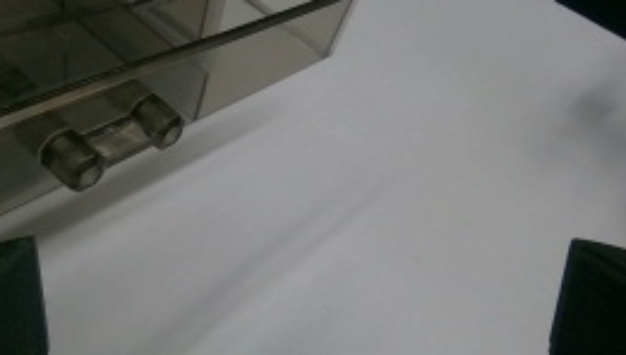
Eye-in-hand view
As seen in the photo, which lies farther from the camera: the spot at pixel x=265, y=147 or the spot at pixel x=65, y=137? -> spot at pixel x=265, y=147
What's the straight distance from the spot at pixel x=384, y=116 over to the spot at pixel x=197, y=75? Use millimetres. -> 205
What distance is the spot at pixel x=384, y=116 from the camera at? Use millimetres. -> 334
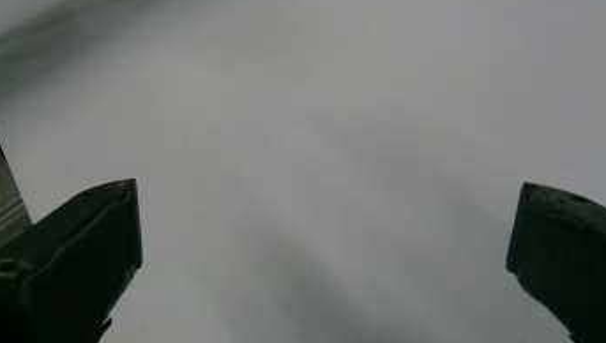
As seen in the photo, which lies farther from the camera: the spot at pixel x=280, y=57 or the spot at pixel x=2, y=78? -> spot at pixel x=2, y=78
What's the straight distance from the spot at pixel x=2, y=78 over to the spot at pixel x=280, y=57? Use millimetres. -> 267
What distance is the spot at pixel x=451, y=216 from the camera at? Use millimetres. -> 157
